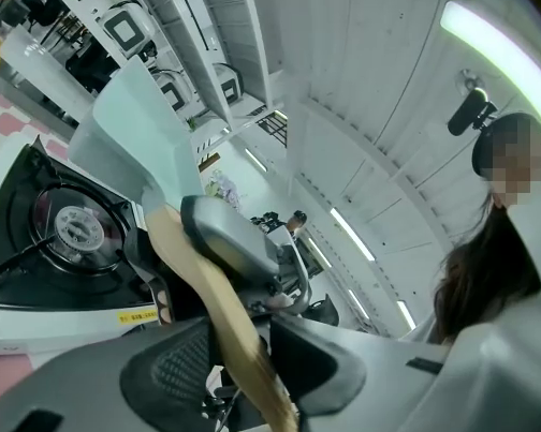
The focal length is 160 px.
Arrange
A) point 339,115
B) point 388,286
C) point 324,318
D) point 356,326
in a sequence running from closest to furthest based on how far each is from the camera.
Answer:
1. point 324,318
2. point 339,115
3. point 388,286
4. point 356,326

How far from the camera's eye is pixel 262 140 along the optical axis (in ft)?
14.892

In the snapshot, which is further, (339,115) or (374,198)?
(374,198)

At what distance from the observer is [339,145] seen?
246.2cm

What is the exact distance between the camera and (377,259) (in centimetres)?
320.1

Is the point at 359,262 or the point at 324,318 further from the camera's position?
the point at 359,262

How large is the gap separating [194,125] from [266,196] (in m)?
3.547

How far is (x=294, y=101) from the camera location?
220.3 cm

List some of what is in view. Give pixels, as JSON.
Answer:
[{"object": "bare burner", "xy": [72, 221]}, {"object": "handle", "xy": [223, 318]}, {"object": "pan", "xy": [130, 127]}]

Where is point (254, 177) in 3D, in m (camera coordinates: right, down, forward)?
(-0.459, -1.194, 4.961)

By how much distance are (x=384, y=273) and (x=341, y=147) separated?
2809 millimetres

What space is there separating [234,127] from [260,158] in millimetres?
3761

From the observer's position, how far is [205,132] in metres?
1.617

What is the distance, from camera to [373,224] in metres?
2.798

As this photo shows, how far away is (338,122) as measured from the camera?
80.40 inches

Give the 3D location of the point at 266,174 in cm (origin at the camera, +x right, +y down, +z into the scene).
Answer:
(-9.9, -128.9, 498.8)

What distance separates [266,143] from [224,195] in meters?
4.480

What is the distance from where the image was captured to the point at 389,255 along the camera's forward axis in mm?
2787
